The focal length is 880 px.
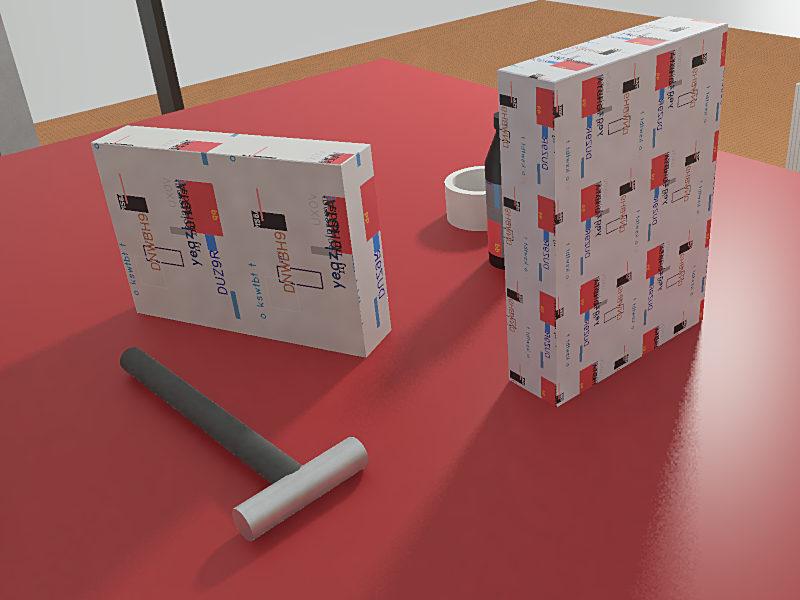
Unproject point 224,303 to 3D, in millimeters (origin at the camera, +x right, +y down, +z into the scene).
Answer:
(-178, 4, 894)

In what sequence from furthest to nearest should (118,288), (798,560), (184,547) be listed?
(118,288) → (184,547) → (798,560)

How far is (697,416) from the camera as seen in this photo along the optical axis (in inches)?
28.28

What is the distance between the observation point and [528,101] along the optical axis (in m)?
0.638

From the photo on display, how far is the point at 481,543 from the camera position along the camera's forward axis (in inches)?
24.30

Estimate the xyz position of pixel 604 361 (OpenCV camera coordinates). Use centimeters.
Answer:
(17.8, 5.4, 76.6)

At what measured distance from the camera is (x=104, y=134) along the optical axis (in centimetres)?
156.9

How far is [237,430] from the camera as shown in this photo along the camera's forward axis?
717 mm

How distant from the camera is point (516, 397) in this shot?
2.507 ft

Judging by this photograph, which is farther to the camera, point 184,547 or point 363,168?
point 363,168

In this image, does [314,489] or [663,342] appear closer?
[314,489]

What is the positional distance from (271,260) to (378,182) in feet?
1.426

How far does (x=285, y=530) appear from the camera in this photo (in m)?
0.647

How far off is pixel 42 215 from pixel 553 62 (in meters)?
0.863

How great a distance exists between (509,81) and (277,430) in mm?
347

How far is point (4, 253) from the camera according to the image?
1143mm

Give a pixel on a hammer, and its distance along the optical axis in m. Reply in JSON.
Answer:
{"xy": [251, 450], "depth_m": 0.696}

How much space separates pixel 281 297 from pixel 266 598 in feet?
1.092
